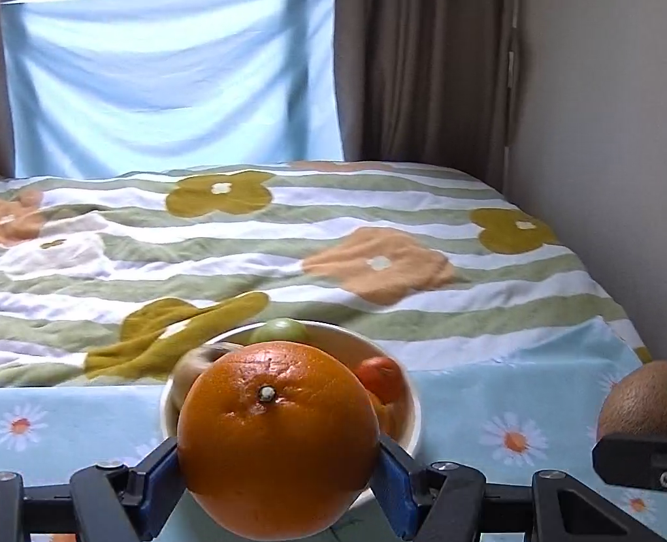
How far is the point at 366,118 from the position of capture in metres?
1.550

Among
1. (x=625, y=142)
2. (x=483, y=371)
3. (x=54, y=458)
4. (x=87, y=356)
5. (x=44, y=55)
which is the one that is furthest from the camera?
(x=44, y=55)

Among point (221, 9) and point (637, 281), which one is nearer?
point (637, 281)

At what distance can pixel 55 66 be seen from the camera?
1.344 metres

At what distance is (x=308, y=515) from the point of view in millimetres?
113

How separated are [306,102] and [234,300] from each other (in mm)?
1019

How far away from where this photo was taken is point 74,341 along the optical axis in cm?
73.1

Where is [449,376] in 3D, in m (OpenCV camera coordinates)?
(0.110, 0.097, 0.443)

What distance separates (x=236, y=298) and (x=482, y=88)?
111.8 centimetres

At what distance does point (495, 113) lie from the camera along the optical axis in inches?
57.39

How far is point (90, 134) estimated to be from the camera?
148.8 cm

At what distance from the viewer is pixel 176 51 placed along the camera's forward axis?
1426 millimetres

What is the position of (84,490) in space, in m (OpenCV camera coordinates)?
(-0.051, 0.044, 0.083)

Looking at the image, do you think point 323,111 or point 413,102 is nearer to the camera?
point 413,102

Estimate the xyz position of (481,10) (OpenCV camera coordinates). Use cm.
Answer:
(47.9, -82.9, 133.2)

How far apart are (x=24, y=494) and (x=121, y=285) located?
0.871m

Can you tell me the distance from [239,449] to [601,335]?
1.670ft

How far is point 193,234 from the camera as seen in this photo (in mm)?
1030

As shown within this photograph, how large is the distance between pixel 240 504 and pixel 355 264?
0.844 metres

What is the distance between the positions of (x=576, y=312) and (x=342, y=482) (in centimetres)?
81.3

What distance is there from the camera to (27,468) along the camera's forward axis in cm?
31.5

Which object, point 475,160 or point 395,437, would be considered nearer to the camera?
point 395,437

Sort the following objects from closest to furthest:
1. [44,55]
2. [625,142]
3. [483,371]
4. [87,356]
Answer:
1. [483,371]
2. [87,356]
3. [625,142]
4. [44,55]
